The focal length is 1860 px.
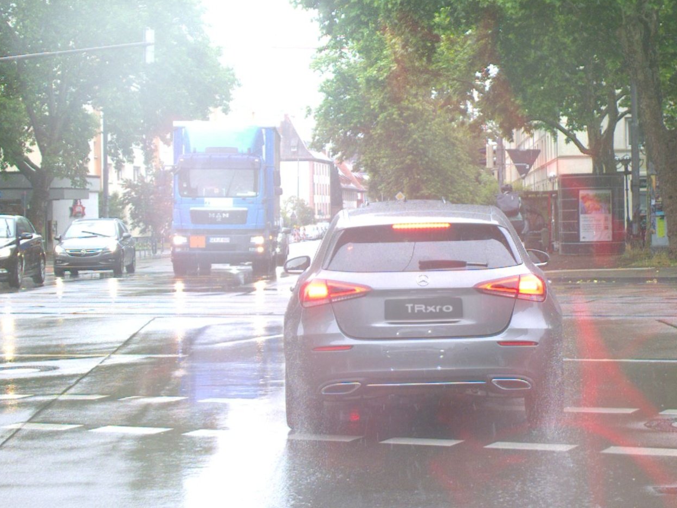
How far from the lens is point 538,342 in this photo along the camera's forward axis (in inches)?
434

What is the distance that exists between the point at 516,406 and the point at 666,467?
3.72 feet

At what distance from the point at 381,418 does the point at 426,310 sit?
0.69 metres

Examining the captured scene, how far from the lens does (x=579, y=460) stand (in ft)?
36.0

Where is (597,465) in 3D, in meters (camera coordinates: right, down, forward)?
(1.49, 1.21, 10.63)

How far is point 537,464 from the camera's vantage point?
10974 millimetres

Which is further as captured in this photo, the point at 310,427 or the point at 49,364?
the point at 49,364

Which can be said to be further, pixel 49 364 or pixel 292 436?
pixel 49 364

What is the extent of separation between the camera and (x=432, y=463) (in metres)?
10.9

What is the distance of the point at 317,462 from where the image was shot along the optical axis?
11.1m

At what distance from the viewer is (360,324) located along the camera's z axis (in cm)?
1110

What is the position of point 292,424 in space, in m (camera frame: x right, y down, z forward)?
(-0.27, 1.00, 11.02)

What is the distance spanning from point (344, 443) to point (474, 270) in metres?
1.29

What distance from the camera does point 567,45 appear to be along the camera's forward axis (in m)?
67.6

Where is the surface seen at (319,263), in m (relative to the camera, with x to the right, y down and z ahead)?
(-0.11, 0.05, 11.13)

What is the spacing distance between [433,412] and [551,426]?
0.71 metres

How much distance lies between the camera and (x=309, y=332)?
11.1 m

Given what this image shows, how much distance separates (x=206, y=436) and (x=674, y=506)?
155 inches

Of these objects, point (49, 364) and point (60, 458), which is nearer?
point (60, 458)

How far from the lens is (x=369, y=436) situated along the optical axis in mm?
11098

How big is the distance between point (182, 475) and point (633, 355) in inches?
108
